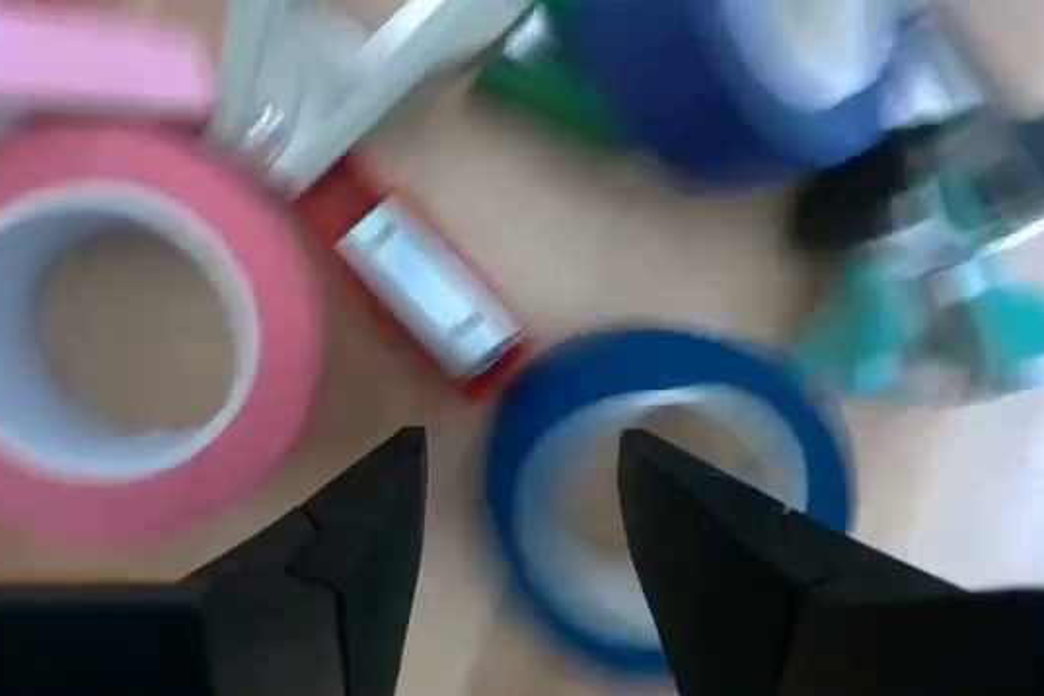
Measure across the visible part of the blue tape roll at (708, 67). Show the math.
True size ≈ 4.4 cm
Edges: (608, 93), (883, 93)
Size in the image = 883 - 608 = 275 px
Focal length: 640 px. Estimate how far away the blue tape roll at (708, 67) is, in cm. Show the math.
Depth = focal length · true size / size in the image = 640 · 4.4 / 275 = 10.2 cm
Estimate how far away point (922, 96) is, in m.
0.114
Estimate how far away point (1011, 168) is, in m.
0.121
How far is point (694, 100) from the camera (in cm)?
9.9
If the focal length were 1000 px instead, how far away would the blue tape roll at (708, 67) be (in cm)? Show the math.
Depth = focal length · true size / size in the image = 1000 · 4.4 / 275 = 16.0 cm
